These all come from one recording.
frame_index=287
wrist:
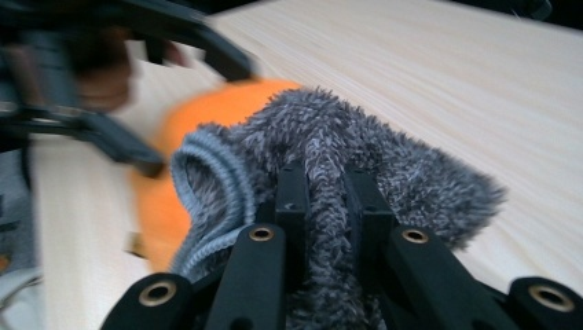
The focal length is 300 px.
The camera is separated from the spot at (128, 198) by 0.233 m.
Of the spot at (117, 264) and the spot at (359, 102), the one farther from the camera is the spot at (359, 102).
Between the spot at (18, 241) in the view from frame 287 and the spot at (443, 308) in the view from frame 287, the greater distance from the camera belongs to the spot at (18, 241) in the view from frame 287.
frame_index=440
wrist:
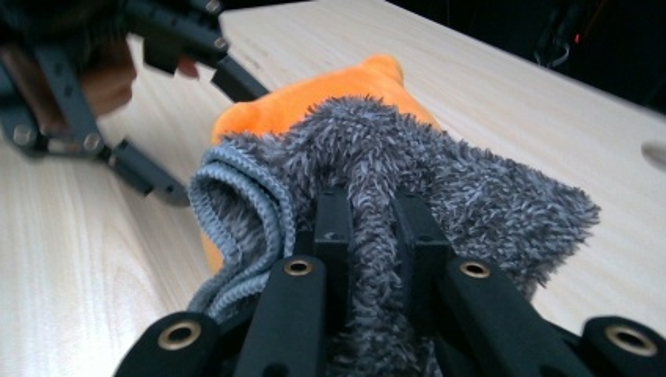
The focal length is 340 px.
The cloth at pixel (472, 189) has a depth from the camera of 0.106 m.
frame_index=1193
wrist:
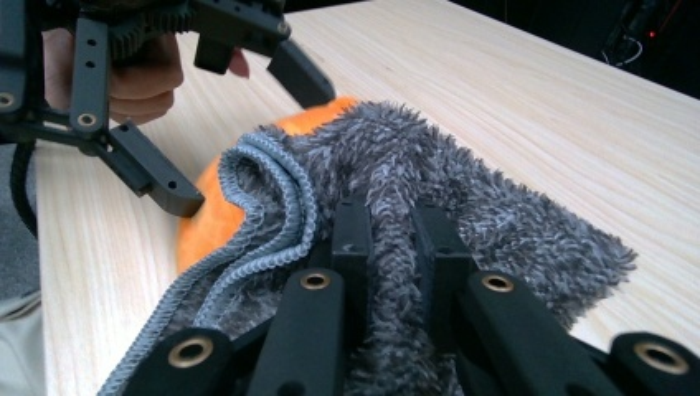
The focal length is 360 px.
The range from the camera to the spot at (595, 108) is 0.371 m.
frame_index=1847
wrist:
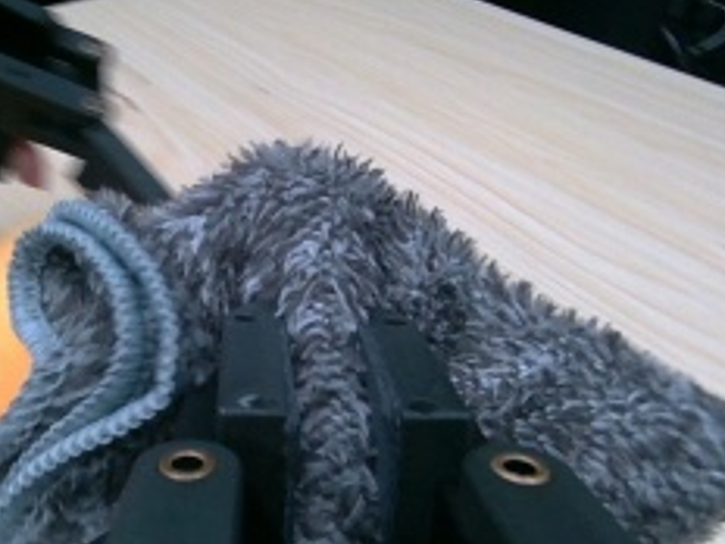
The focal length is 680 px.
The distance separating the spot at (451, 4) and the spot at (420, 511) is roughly 0.595 m.
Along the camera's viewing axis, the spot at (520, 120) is 0.450 m out.
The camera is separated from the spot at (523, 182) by 0.390 m.
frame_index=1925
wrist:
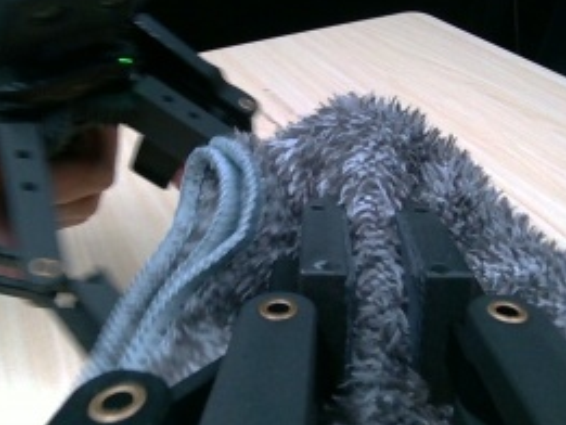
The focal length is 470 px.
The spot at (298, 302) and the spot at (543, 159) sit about 0.393 m from each other.
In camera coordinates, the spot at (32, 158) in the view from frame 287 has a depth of 0.281 m.
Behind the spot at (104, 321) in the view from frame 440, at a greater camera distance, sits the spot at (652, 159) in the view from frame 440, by 0.146 m.
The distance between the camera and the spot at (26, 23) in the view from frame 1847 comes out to 0.192 m.
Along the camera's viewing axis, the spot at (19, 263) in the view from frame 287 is 1.011 m out.
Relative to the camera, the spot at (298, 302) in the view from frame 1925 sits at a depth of 0.069 m.
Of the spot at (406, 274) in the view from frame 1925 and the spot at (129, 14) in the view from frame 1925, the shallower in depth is the spot at (406, 274) in the view from frame 1925.
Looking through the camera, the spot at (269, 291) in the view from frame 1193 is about 0.090 m away.
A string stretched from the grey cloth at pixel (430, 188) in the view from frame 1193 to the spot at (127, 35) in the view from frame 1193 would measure 0.148 m.
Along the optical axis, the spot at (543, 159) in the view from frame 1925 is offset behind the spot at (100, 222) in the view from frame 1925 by 0.052 m.
